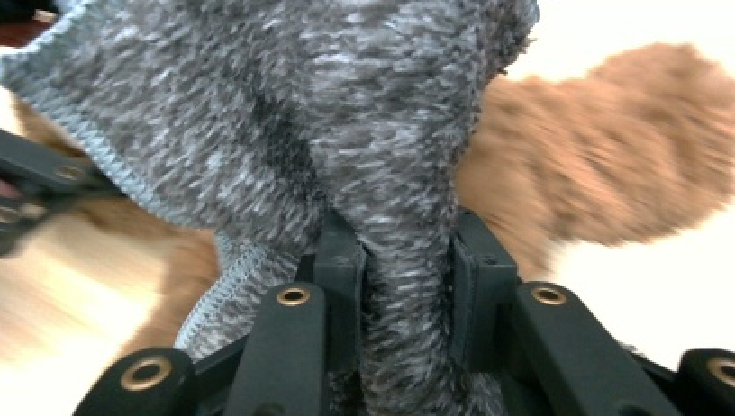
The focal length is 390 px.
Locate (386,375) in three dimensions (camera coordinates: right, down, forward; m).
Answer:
(0.004, 0.037, 0.086)

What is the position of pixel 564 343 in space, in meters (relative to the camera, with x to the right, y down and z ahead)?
(0.029, 0.020, 0.057)

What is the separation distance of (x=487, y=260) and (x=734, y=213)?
24.0cm

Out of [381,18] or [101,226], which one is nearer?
[381,18]

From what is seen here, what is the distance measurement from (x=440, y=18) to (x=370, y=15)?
0.012 meters

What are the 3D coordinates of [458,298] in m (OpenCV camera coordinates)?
(0.019, 0.018, 0.080)

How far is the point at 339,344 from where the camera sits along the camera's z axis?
0.075 meters

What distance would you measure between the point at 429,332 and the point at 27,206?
12.9cm

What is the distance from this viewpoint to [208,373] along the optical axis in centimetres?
6.3

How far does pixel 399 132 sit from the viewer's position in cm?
7.4

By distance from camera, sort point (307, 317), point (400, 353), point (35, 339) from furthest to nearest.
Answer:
point (35, 339) → point (400, 353) → point (307, 317)

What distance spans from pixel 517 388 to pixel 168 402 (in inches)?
2.15

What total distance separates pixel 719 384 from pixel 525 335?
0.96 inches

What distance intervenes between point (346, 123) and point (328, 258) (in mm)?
26

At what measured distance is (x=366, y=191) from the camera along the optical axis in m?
0.078

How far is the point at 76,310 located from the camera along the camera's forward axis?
7.97 inches

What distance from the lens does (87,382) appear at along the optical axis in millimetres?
189

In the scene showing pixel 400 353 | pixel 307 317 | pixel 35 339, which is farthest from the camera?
pixel 35 339

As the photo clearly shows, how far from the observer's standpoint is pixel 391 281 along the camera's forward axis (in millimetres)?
82

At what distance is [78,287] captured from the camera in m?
0.207

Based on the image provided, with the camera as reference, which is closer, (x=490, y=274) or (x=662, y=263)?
(x=490, y=274)

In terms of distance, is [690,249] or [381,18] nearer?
[381,18]

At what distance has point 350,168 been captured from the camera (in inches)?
3.01
